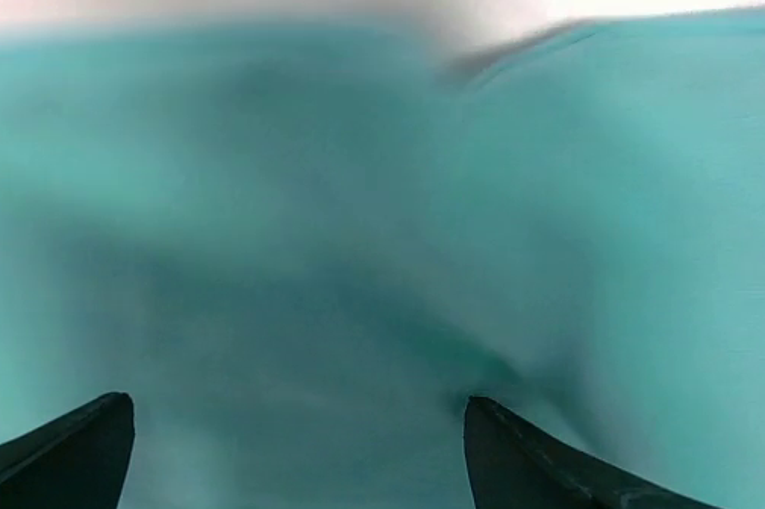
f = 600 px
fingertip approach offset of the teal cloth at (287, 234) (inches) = 0.9
